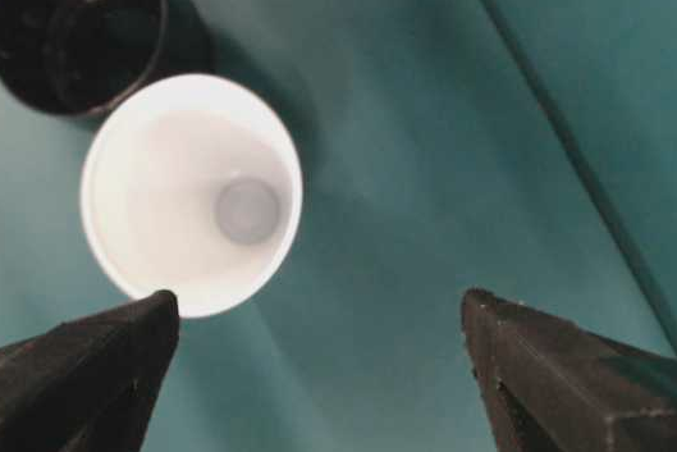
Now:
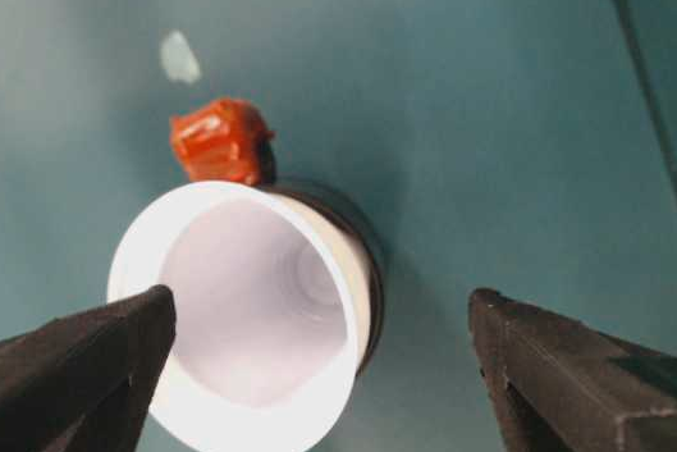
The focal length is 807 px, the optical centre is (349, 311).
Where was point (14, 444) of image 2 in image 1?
on the gripper
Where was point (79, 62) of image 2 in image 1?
out of view
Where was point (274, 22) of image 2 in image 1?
out of view
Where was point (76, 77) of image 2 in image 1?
out of view
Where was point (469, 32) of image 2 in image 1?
out of view
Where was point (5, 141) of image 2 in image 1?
out of view
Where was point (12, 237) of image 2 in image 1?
out of view
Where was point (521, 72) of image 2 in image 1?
out of view
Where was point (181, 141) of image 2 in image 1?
out of view
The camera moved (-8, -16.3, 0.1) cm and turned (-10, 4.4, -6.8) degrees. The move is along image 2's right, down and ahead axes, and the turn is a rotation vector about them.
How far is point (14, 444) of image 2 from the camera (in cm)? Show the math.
Match in image 1: it moves with the camera, so can't triangulate
Depth ≈ 7.1 cm
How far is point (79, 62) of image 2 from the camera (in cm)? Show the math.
Match in image 1: out of view, so can't triangulate
Depth ≈ 30.2 cm
